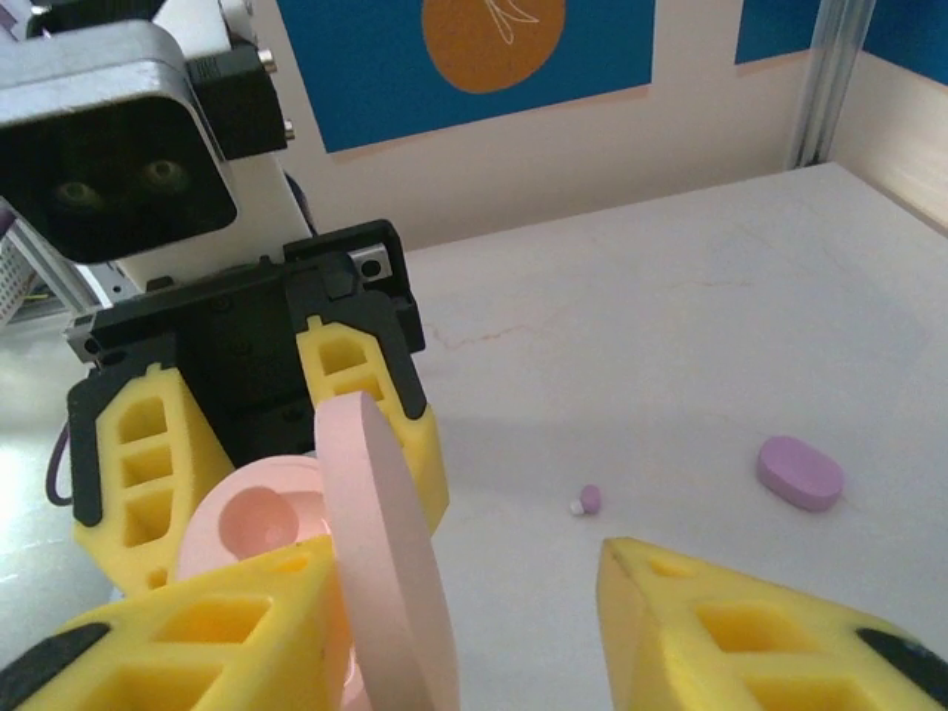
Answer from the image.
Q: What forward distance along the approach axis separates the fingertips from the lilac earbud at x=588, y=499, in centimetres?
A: 28.2
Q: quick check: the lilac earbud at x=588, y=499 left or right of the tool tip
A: right
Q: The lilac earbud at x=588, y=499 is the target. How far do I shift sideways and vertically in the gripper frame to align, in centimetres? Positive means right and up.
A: (8.6, -22.8)
